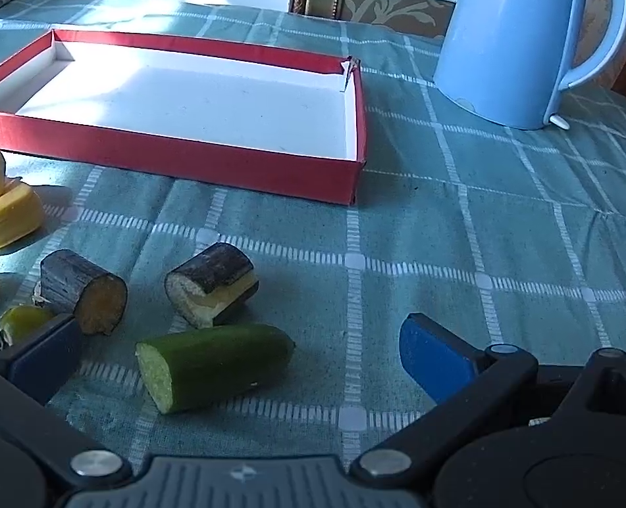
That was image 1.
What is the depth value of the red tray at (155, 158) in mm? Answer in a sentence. It's roughly 308 millimetres from the lens.
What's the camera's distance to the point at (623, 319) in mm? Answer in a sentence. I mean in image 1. Its depth is about 301 millimetres.
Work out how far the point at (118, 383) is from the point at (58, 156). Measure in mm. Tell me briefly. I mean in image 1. Looks like 187 millimetres.
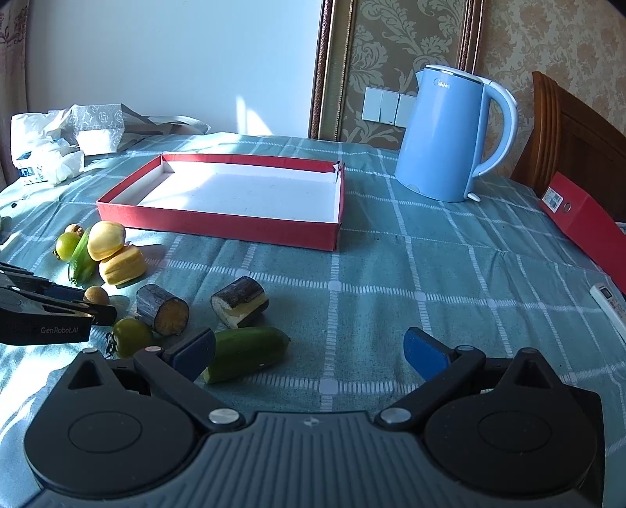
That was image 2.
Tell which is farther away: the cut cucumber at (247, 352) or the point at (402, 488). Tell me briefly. the cut cucumber at (247, 352)
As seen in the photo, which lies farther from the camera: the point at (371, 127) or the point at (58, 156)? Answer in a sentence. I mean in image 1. The more distant is the point at (371, 127).
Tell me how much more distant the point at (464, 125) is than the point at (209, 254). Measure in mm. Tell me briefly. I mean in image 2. Roughly 96 millimetres.
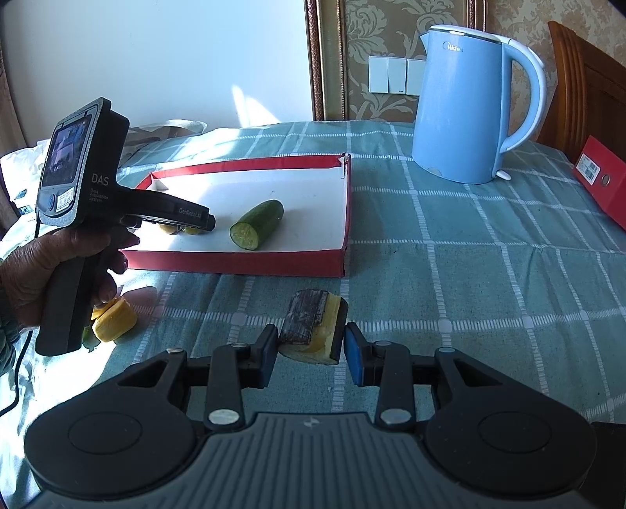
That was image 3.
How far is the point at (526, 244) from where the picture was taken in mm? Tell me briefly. Depth: 278 millimetres.
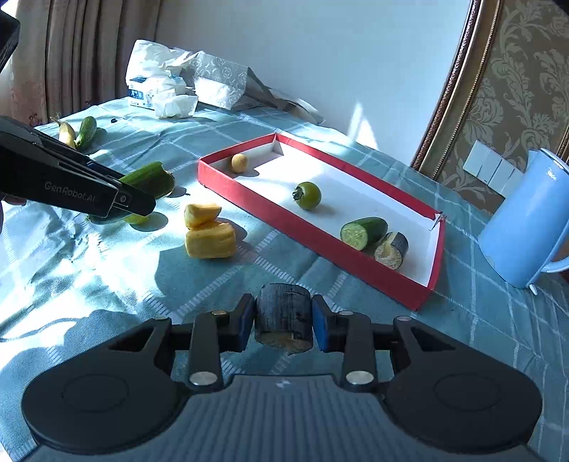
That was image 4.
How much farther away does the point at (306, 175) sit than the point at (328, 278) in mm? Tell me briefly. Approximately 145 millimetres.
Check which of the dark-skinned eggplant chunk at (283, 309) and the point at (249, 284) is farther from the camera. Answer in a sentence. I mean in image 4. It would be the point at (249, 284).
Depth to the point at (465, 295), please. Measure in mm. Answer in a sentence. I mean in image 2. It's 280 millimetres away.
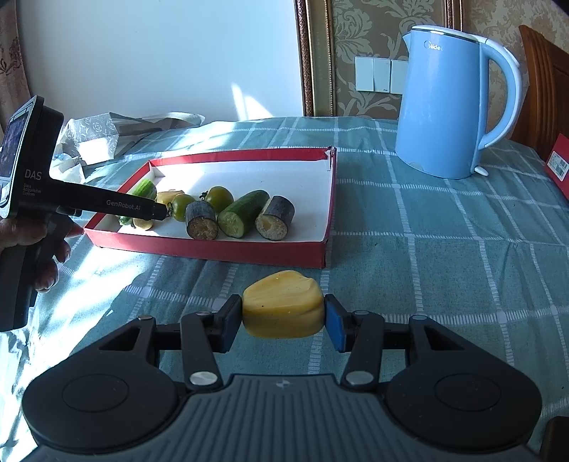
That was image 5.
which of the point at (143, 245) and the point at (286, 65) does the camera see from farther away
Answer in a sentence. I'd go with the point at (286, 65).
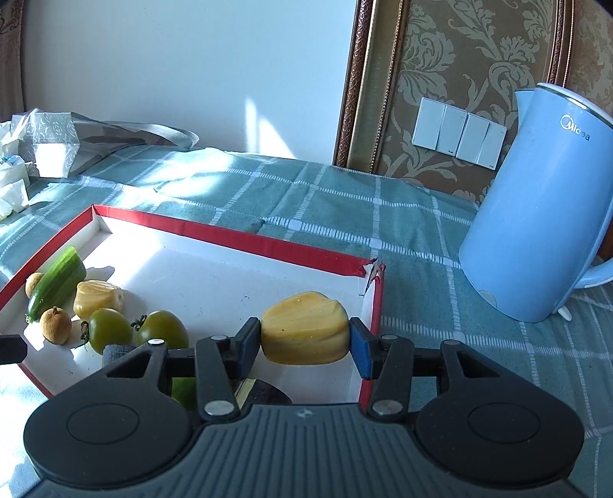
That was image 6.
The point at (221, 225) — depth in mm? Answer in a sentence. I'd estimate 301 millimetres.
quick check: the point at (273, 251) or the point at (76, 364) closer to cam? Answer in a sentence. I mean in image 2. The point at (76, 364) is nearer the lens.
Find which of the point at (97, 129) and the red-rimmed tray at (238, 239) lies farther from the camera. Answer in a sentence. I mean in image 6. The point at (97, 129) is the more distant one.
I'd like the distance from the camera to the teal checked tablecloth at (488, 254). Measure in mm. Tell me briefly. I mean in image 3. Roughly 273 millimetres.
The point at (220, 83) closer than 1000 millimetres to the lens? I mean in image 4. yes
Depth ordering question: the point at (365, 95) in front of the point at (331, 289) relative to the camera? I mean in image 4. no
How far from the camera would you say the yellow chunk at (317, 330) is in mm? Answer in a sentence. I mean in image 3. That's 126 millimetres.
